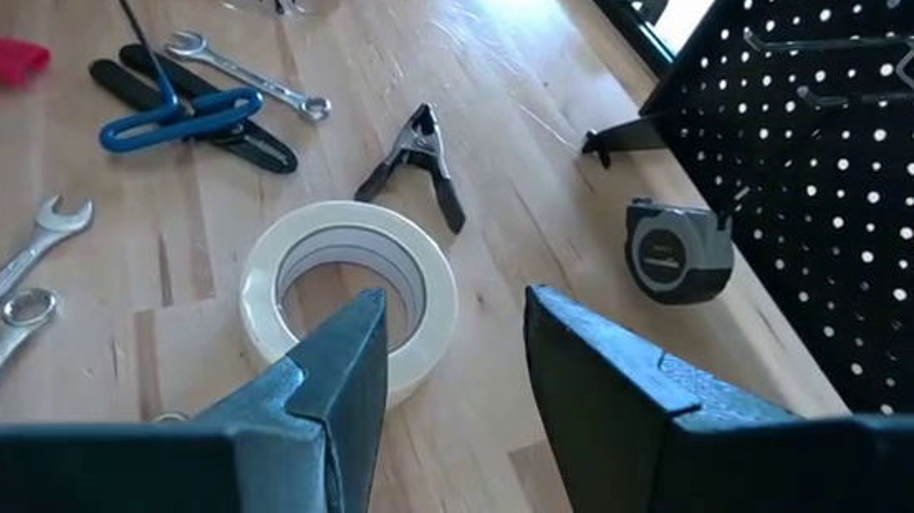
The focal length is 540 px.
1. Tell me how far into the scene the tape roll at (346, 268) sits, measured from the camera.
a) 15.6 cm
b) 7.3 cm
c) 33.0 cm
c
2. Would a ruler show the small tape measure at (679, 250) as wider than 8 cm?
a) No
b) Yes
a
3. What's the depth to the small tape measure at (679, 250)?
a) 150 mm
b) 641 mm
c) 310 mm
c
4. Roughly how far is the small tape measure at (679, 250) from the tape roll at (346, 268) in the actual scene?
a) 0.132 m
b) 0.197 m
b
